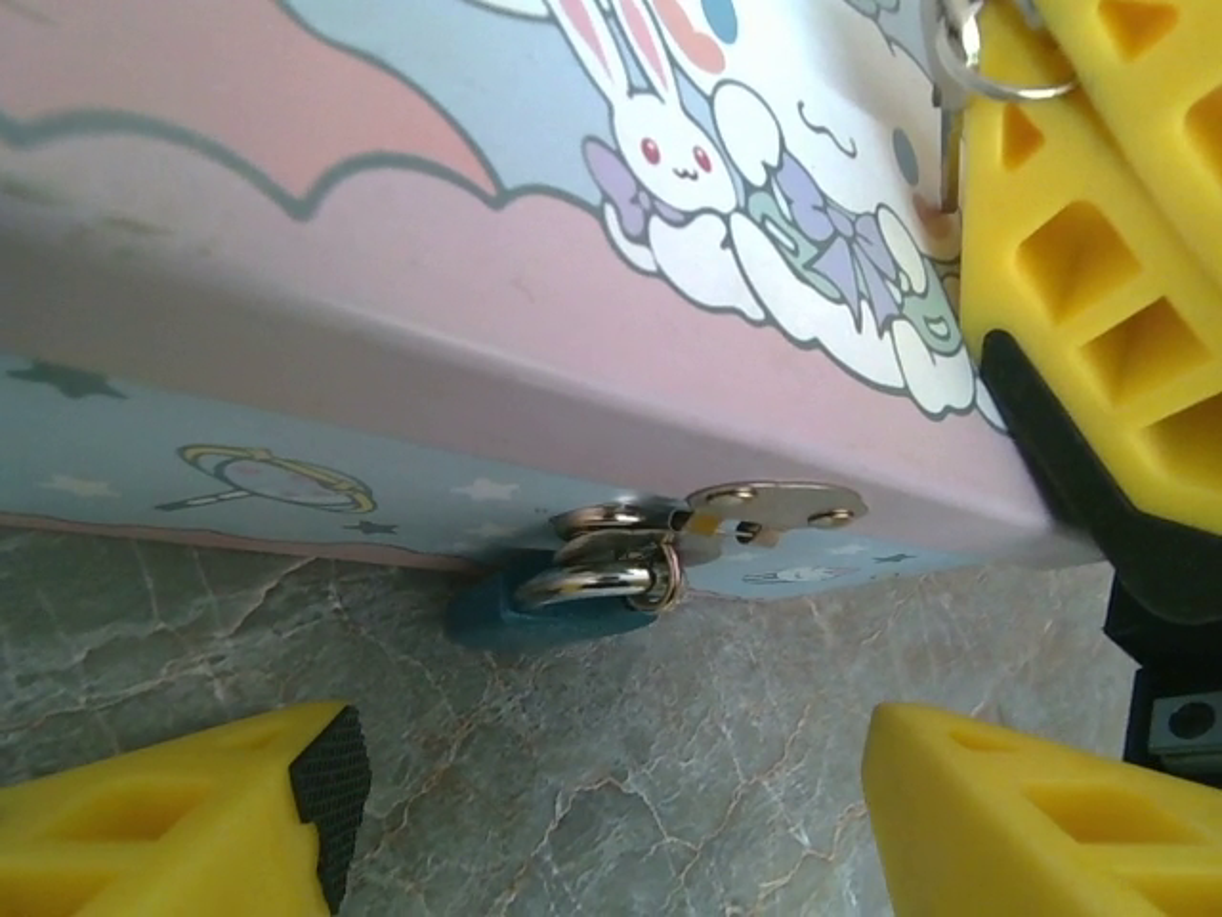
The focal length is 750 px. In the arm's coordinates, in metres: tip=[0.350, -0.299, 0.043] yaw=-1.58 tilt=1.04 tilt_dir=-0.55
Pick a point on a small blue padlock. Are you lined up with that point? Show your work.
Small blue padlock: pixel (501, 612)
Going straight down, the gripper lands at: (478, 743)
Gap right in the picture: about -0.013 m (measured parallel to the ground, though from here the point appears right of the landing spot)
Gap up in the picture: about 0.015 m
Picture right, in the arm's axes = (cos(yaw), sin(yaw)) = (cos(-1.58), sin(-1.58)) = (-0.009, -1.000)
Picture up, in the arm's axes = (-sin(yaw), cos(yaw)) = (1.000, -0.009)
Move = gap right * picture right + gap up * picture up = -0.013 * (-0.009, -1.000) + 0.015 * (1.000, -0.009) = (0.015, 0.013) m
New position = tip + move = (0.350, -0.299) + (0.015, 0.013) = (0.365, -0.286) m
Length of the move = sqrt(0.015^2 + 0.013^2) = 0.01985 m
Lined up (within 0.02 m)? 0.01985 < 0.02, so yes
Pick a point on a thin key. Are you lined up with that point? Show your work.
Thin key: pixel (949, 119)
Going straight down, the gripper lands at: (478, 743)
Gap right in the picture: about 0.007 m
Gap up in the picture: about 0.065 m
Picture right, in the arm's axes = (cos(yaw), sin(yaw)) = (cos(-1.58), sin(-1.58)) = (-0.009, -1.000)
Picture up, in the arm's axes = (-sin(yaw), cos(yaw)) = (1.000, -0.009)
Move = gap right * picture right + gap up * picture up = 0.007 * (-0.009, -1.000) + 0.065 * (1.000, -0.009) = (0.065, -0.008) m
New position = tip + move = (0.350, -0.299) + (0.065, -0.008) = (0.415, -0.307) m
Length of the move = sqrt(0.065^2 + (-0.008)^2) = 0.065 m
Lined up (within 0.02 m)? 0.065 >= 0.02, so no
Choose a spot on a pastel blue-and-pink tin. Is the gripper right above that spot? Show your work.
Pastel blue-and-pink tin: pixel (384, 230)
Going straight down, the gripper lands at: (478, 743)
Gap right in the picture: about -0.052 m
Gap up in the picture: about 0.026 m
Picture right, in the arm's axes = (cos(yaw), sin(yaw)) = (cos(-1.58), sin(-1.58)) = (-0.009, -1.000)
Picture up, in the arm's axes = (-sin(yaw), cos(yaw)) = (1.000, -0.009)
Move = gap right * picture right + gap up * picture up = -0.052 * (-0.009, -1.000) + 0.026 * (1.000, -0.009) = (0.026, 0.052) m
New position = tip + move = (0.350, -0.299) + (0.026, 0.052) = (0.376, -0.247) m
Length of the move = sqrt(0.026^2 + 0.052^2) = 0.058 m
Lined up (within 0.02 m)? 0.058 >= 0.02, so no
